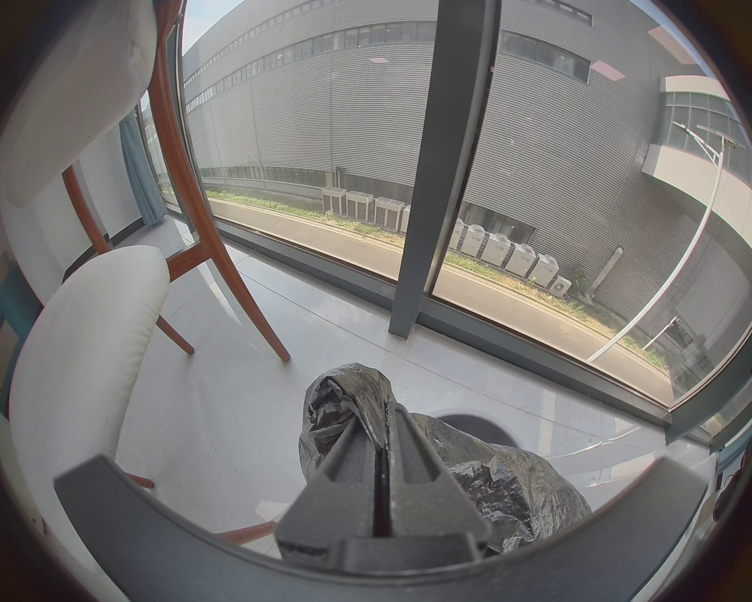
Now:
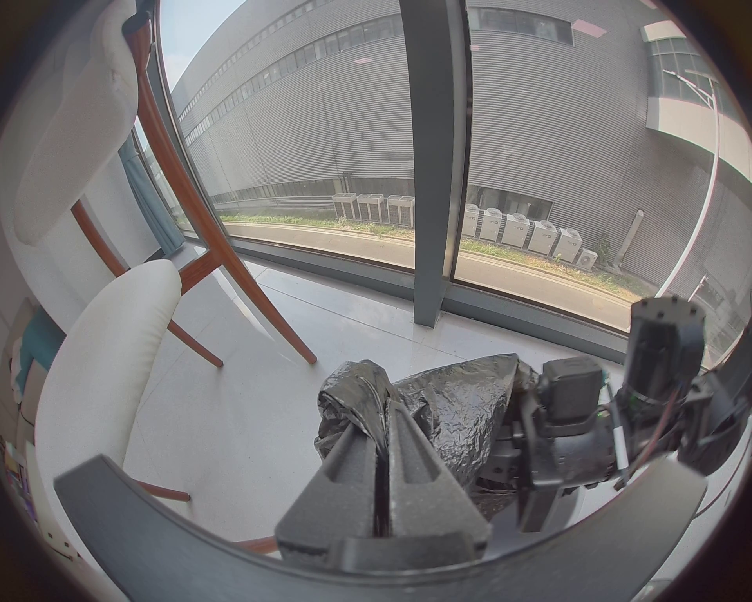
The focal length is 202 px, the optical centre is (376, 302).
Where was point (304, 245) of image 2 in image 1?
[287, 235]
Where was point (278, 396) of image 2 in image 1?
[248, 389]
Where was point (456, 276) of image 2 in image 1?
[435, 292]
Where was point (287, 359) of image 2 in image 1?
[259, 352]
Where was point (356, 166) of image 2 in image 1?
[351, 162]
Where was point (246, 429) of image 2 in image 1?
[214, 420]
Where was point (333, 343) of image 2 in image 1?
[307, 340]
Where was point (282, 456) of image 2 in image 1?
[250, 451]
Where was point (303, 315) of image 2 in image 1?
[279, 308]
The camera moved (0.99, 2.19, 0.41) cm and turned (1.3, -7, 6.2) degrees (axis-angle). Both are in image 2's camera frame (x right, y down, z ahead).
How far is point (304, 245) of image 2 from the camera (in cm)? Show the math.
In image 1: (287, 235)
Lens distortion: too large to triangulate
Depth ~ 86.8 cm
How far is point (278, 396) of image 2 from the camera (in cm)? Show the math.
In image 1: (248, 389)
Lens distortion: too large to triangulate
Depth ~ 48.1 cm
